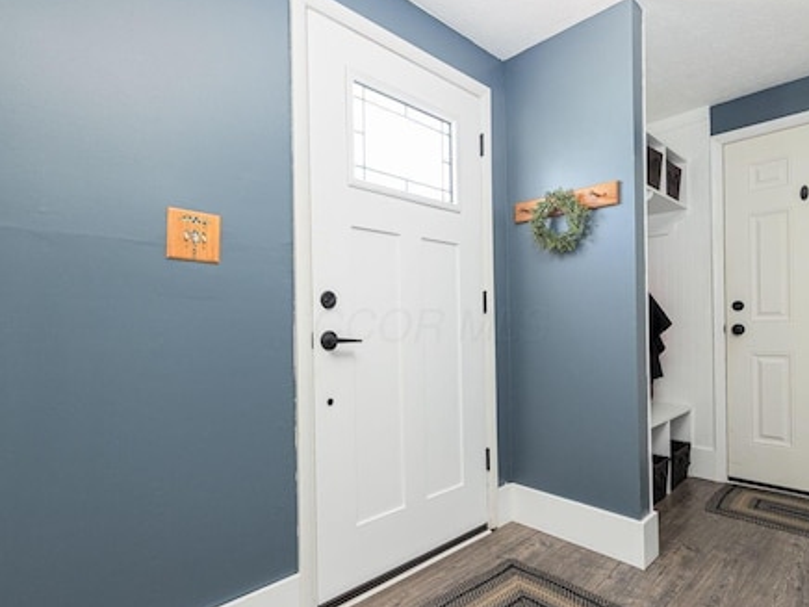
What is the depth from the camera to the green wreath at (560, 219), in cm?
213.9
